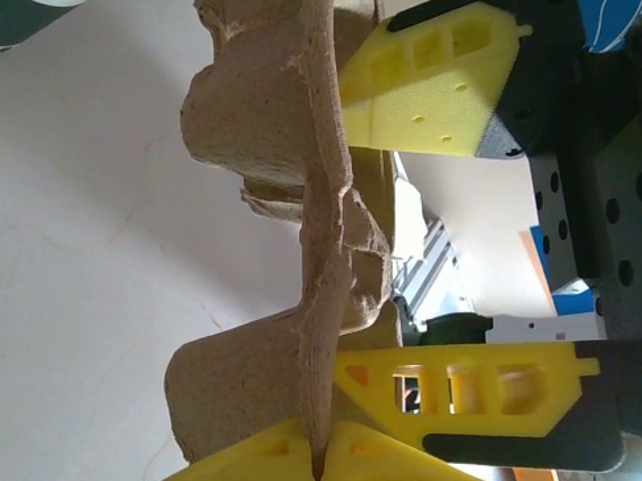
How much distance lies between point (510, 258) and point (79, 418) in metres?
0.674

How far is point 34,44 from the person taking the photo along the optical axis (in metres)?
0.334

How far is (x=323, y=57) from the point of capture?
9.4 cm

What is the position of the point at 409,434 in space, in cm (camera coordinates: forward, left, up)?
(11.7, -2.0, -4.4)

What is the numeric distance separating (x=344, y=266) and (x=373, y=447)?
0.035 metres

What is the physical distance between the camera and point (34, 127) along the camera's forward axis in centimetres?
32.3

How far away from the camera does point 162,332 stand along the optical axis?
0.369 meters

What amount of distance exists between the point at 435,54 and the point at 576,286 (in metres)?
0.083

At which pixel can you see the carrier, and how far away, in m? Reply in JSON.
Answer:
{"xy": [273, 139], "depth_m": 0.109}

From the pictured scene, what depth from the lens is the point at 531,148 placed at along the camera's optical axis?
0.181 metres

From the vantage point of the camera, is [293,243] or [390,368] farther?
[293,243]

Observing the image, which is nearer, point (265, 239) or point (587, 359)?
point (587, 359)

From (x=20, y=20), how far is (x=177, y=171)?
16.7cm

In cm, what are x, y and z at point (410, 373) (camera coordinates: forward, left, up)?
(12.2, -2.1, -3.1)

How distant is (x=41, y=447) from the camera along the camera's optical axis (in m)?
0.288

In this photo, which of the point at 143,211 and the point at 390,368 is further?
the point at 143,211

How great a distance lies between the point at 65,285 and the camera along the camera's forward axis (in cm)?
31.9

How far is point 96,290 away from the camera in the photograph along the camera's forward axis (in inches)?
13.20
